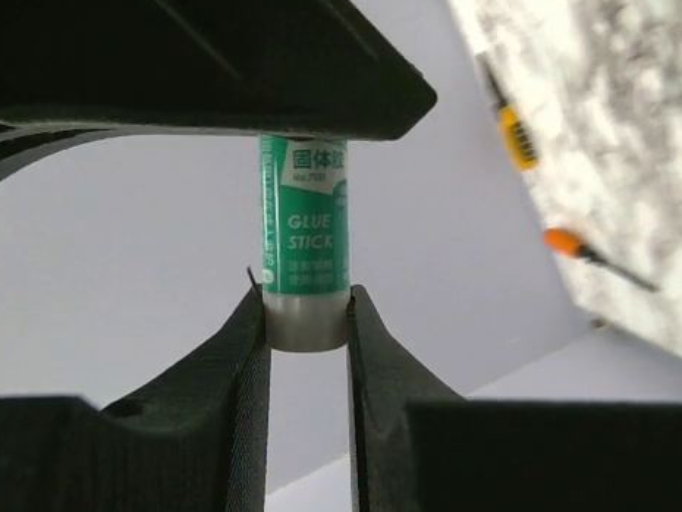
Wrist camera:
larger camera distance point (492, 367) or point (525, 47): Point (492, 367)
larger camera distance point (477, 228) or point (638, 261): Point (477, 228)
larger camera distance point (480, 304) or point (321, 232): Point (480, 304)
